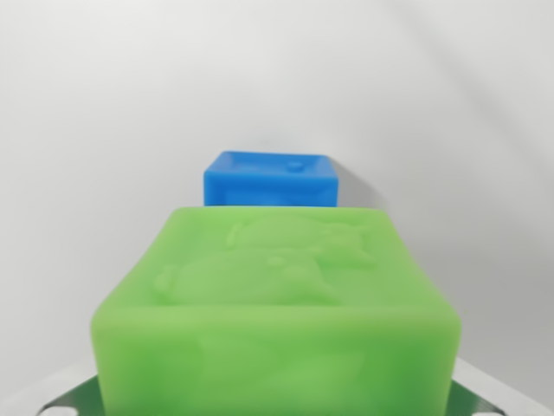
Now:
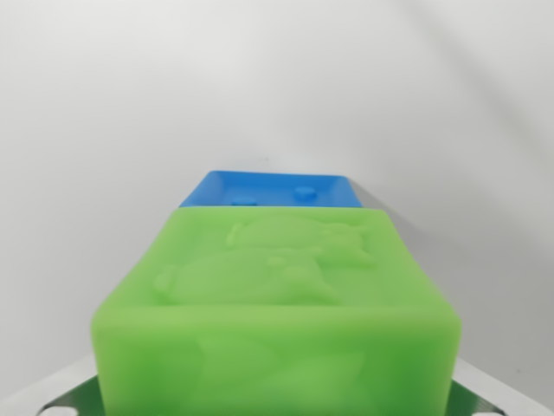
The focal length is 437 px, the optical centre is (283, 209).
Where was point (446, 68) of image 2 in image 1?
[401, 73]
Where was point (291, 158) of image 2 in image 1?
[285, 141]
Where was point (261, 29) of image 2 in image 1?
[263, 44]
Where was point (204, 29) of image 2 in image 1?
[220, 44]
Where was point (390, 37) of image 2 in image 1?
[359, 50]
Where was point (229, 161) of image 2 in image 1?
[238, 143]
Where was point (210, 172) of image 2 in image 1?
[222, 153]
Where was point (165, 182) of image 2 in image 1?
[190, 159]
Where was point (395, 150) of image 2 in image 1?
[364, 135]
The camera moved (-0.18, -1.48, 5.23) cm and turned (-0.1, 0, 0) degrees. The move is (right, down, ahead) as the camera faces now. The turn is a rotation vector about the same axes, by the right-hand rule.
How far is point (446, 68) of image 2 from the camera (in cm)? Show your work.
Match in image 1: (401, 73)
Lens distortion: small
With the camera's turn undone = (401, 73) rotated by (0.1, 0, 0) degrees = (401, 72)
Disparity in x = 401 - 446 = -45 px
Pixels from centre = 401 - 283 = 118 px
Depth = (focal length · move right - pixels from centre · move ahead) / disparity = (437 · (-0.18) - 118 · 5.23) / (-45) = (-78.66 - 617.14) / (-45) = -695.8 / (-45) = 15.5 cm
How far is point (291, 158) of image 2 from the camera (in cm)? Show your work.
Match in image 1: (285, 141)
Lens distortion: small
With the camera's turn undone = (285, 141) rotated by (0.1, 0, 0) degrees = (285, 140)
Disparity in y = 140 - 158 = -18 px
Pixels from centre = 140 - 209 = -69 px
Depth = (focal length · move down - pixels from centre · move ahead) / disparity = (437 · (-1.48) - (-69) · 5.23) / (-18) = (-646.76 - (-360.87)) / (-18) = -285.89 / (-18) = 15.9 cm
